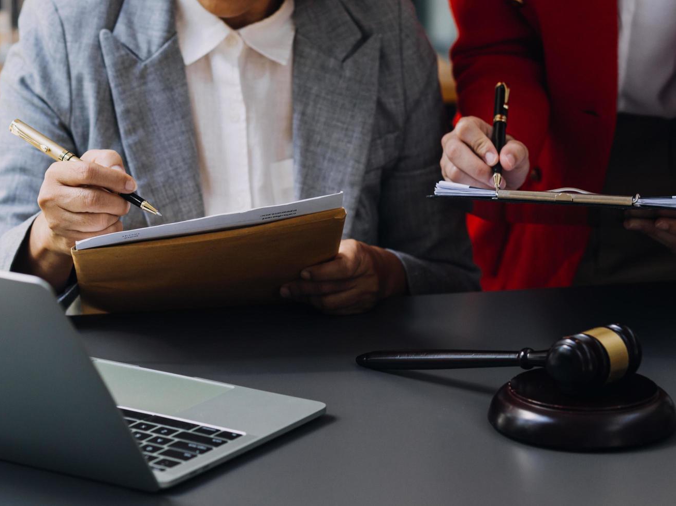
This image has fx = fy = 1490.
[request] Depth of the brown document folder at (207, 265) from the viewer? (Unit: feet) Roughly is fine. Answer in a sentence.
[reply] The distance between the lens and the brown document folder at (207, 265) is 4 ft.
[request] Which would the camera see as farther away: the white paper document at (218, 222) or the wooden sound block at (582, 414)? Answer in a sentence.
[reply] Of the white paper document at (218, 222) and the wooden sound block at (582, 414), the more remote from the camera is the white paper document.
